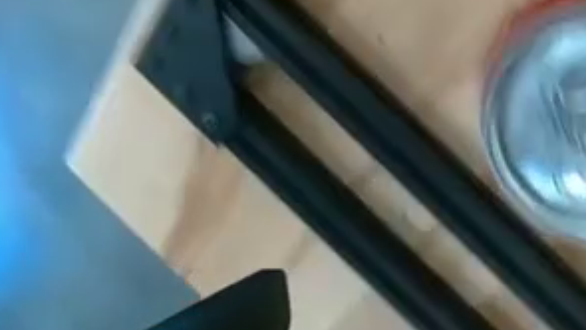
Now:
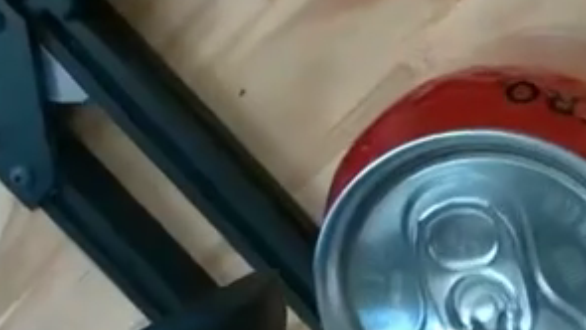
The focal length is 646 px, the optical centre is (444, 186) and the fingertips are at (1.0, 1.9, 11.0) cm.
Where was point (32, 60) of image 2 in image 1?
[218, 27]
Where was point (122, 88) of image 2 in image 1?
[287, 41]
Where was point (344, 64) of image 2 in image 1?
[462, 2]
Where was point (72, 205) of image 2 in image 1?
[250, 141]
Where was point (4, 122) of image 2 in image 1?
[197, 79]
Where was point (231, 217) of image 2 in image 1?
[377, 138]
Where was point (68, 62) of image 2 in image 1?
[245, 25]
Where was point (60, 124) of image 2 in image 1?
[236, 79]
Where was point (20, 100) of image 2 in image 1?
[209, 60]
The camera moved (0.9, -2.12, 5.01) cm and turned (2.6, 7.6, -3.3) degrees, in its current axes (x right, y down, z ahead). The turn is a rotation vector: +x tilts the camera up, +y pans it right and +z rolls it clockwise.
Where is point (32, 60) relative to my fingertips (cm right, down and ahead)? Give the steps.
In image 1: (218, 27)
Lens distortion: small
Corrected for the turn = (218, 27) rotated by (-2.6, -7.6, 3.3) degrees = (129, 34)
Disparity in x = 129 - 32 = 97 px
Pixels from centre = 129 - 444 = -315 px
Depth = (focal length * move right - pixels from centre * move ahead) / disparity = (646 * 0.9 - (-315) * 5.01) / 97 = (581.4 - (-1578.15)) / 97 = 2159.55 / 97 = 22.3 cm
Right of the camera: about -14.4 cm
Down from the camera: about -4.4 cm
Offset = (right, down, depth) - fingertips = (-14.4, -4.4, 22.3) - (1.0, 1.9, 11.0) = (-15.4, -6.3, 11.3) cm
Between the fingers? no
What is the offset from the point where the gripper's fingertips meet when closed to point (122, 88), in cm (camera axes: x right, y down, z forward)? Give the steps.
In image 1: (287, 41)
Lens distortion: small
Corrected for the turn = (287, 41) rotated by (-2.6, -7.6, 3.3) degrees = (203, 55)
Disparity in x = 203 - 122 = 81 px
Pixels from centre = 203 - 444 = -241 px
Depth = (focal length * move right - pixels from centre * move ahead) / disparity = (646 * 0.9 - (-241) * 5.01) / 81 = (581.4 - (-1207.41)) / 81 = 1788.81 / 81 = 22.1 cm
Right of the camera = (x - centre x) * depth / focal length = (122 - 444) * 22.1 / 646 = -11.0 cm
Down from the camera = (y - centre y) * depth / focal length = (88 - 186) * 22.1 / 646 = -3.4 cm
Offset = (right, down, depth) - fingertips = (-11.0, -3.4, 22.1) - (1.0, 1.9, 11.0) = (-12.0, -5.3, 11.1) cm
Between the fingers? no
